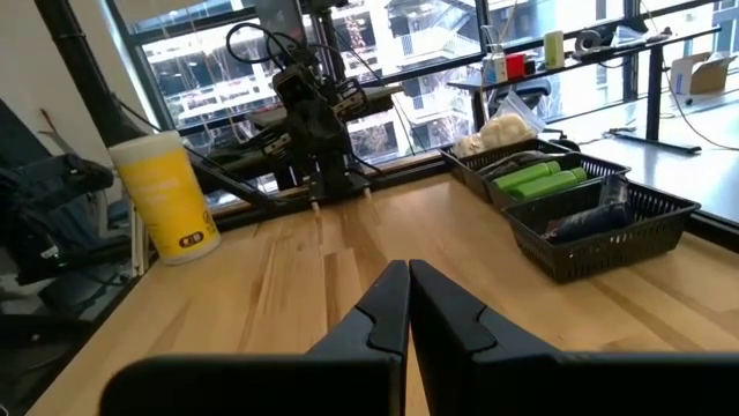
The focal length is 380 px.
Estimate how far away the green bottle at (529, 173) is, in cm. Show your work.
True size ≈ 9.6 cm
Opposite edges: (497, 186), (558, 163)
Apparent size = √((558 - 497)² + (186 - 163)²) = 65 px
Depth = focal length · true size / apparent size = 380 · 9.6 / 65 = 56.1 cm
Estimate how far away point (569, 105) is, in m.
3.763
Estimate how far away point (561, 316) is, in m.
0.340
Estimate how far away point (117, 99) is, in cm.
65.6
